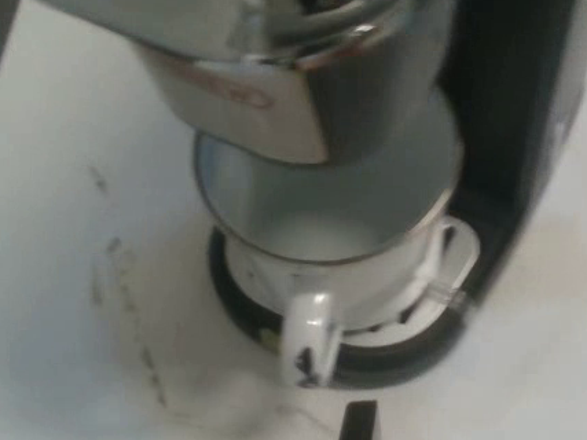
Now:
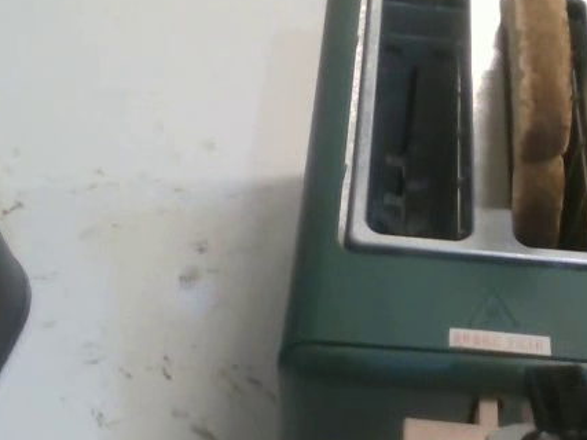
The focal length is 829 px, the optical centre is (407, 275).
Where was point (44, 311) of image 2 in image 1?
out of view
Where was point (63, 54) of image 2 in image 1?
out of view
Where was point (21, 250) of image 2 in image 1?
hidden
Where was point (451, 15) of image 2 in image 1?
out of view
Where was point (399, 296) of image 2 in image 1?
out of view
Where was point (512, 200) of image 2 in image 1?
out of view
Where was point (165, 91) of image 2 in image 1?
out of view
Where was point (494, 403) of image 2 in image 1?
out of view
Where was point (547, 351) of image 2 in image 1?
out of view
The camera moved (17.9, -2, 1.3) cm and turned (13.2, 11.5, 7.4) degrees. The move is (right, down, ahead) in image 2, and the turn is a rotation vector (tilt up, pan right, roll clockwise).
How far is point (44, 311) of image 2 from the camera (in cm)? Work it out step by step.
In image 1: out of view, so can't triangulate
Depth by eye ≈ 41.1 cm
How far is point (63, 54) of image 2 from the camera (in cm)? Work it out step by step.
In image 1: out of view, so can't triangulate
Depth by eye ≈ 51.8 cm
